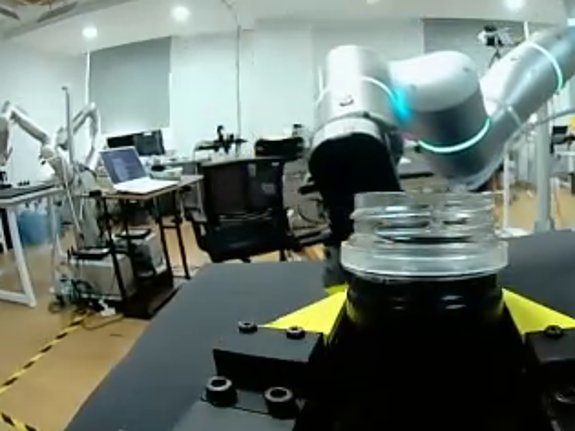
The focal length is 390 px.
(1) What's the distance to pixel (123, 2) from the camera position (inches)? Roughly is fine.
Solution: 146 in
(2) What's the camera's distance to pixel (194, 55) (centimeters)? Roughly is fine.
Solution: 483 cm
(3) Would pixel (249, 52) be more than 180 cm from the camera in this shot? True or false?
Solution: True
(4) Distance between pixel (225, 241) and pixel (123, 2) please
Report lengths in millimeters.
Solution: 3218 mm
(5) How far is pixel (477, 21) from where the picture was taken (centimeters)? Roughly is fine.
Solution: 367 cm
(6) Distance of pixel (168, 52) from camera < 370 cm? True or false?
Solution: False
